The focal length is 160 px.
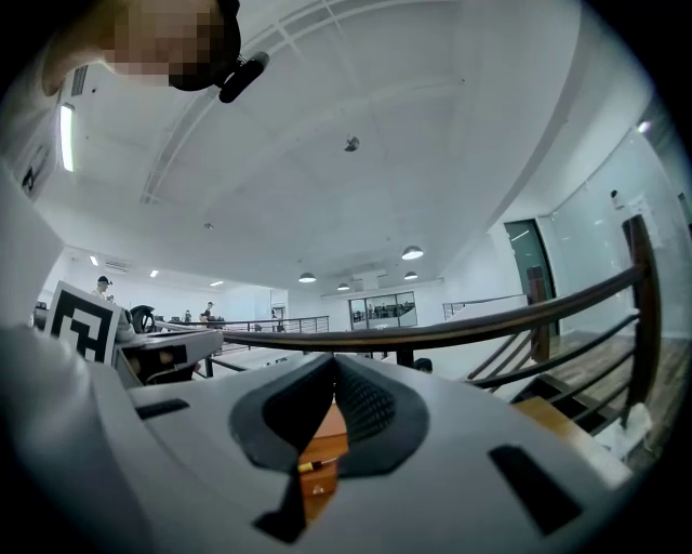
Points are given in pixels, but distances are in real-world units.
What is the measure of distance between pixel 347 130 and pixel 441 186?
7.012ft

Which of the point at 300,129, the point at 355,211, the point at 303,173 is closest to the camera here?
the point at 300,129

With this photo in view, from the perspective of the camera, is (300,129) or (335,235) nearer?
(300,129)

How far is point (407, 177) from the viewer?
2590 mm

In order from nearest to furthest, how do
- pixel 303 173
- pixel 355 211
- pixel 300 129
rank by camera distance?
pixel 300 129 → pixel 303 173 → pixel 355 211

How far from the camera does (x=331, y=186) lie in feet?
9.065

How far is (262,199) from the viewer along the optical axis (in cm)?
282.3

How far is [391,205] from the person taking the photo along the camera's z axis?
3.257 m

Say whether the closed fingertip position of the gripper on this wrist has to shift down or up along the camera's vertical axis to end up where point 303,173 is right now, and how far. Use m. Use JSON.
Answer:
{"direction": "up", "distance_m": 1.780}

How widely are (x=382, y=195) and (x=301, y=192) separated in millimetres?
1579

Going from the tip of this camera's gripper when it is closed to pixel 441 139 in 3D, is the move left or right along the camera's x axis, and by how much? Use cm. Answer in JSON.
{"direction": "right", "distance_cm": 154.2}

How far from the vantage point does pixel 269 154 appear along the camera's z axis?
2.000m

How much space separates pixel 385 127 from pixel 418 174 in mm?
1130

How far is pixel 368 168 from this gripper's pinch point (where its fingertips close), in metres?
3.014

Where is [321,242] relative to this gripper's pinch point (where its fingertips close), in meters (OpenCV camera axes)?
(-0.507, -0.983, 4.342)

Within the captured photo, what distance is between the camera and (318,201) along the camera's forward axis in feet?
10.138

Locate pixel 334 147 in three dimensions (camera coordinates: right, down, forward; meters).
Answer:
(-0.081, -1.900, 2.042)

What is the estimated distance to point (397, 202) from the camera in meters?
3.184

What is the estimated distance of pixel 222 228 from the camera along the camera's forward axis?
3.317 metres

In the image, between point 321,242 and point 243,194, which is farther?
point 321,242

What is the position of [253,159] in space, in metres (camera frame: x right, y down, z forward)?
(-1.329, -1.796, 2.018)

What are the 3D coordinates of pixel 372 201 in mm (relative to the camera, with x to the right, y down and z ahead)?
(667, -1543, 3165)

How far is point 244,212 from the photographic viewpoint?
303.8 centimetres

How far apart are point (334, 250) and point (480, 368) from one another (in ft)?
14.264

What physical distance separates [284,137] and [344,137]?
83.3 cm

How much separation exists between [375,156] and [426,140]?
827 mm

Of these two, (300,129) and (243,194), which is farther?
(243,194)
